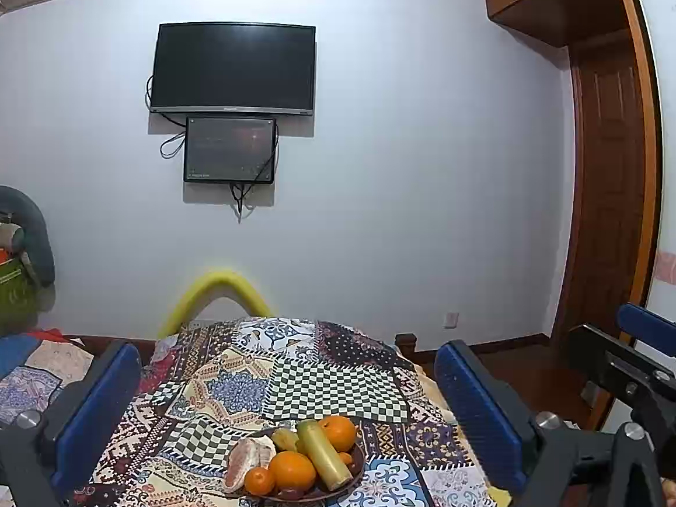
If the photo were a map with north at the top, would the yellow curved tube be south of the small mandarin near [260, 481]?

No.

Applying a synthetic depth-of-field filter focused right near the lens, which would lose more detail, the yellow-green cylindrical fruit near [327, 452] or the black TV?

The black TV.

If a sonar at the camera pinged, whose echo would come back last, the yellow-green cylindrical fruit near [327, 452] or the yellow curved tube?

The yellow curved tube.

To bring the yellow curved tube horizontally closer to the yellow-green cylindrical fruit near [327, 452], is moving it leftward in the image the wrong way?

Yes.

Which side of the black TV do I nudge, left or right, so it ends up farther from the middle of the image?

Right.

Should the photographer's focus distance for the large orange near [292, 471] be set nearer or farther compared with that for the black TV?

Nearer.

